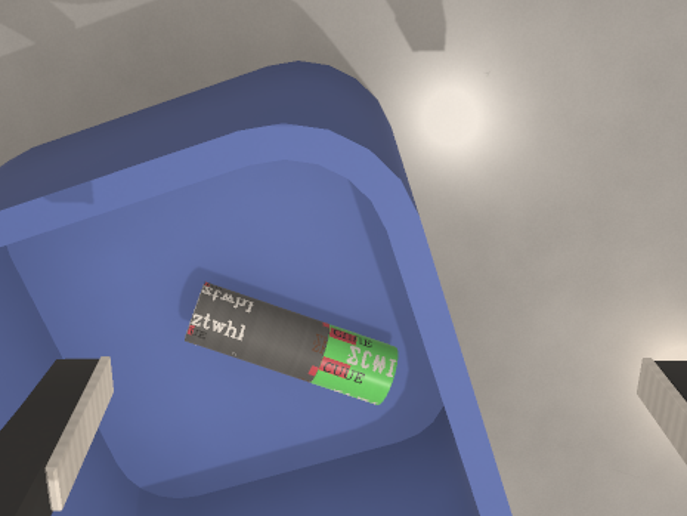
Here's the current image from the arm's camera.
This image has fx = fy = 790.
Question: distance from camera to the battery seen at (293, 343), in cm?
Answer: 26 cm.

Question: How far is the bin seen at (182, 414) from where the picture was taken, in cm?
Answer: 29 cm.

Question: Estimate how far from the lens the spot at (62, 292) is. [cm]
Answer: 27 cm.

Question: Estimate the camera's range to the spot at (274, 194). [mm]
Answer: 260 mm.

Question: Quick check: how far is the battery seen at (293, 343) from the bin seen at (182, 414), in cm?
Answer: 6 cm.

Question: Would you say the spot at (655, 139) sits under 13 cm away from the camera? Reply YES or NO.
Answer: NO.

